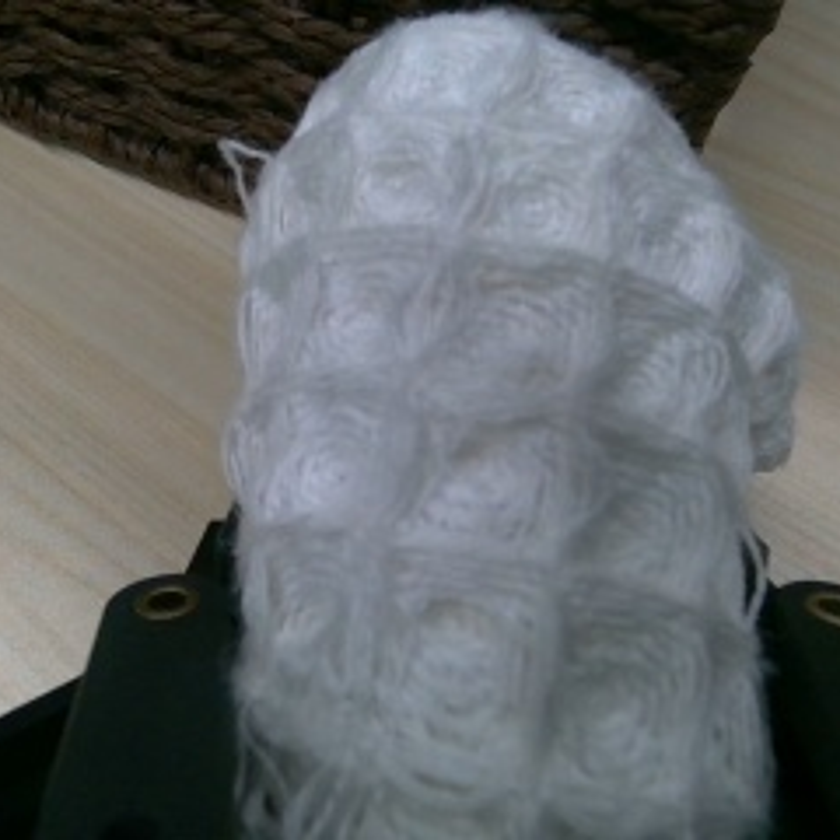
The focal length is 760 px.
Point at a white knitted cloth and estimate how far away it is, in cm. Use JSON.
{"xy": [519, 327], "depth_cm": 6.6}
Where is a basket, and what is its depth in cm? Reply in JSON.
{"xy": [138, 78], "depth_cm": 14.0}
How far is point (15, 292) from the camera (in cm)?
15.2
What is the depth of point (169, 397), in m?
0.142
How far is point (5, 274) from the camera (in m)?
0.153
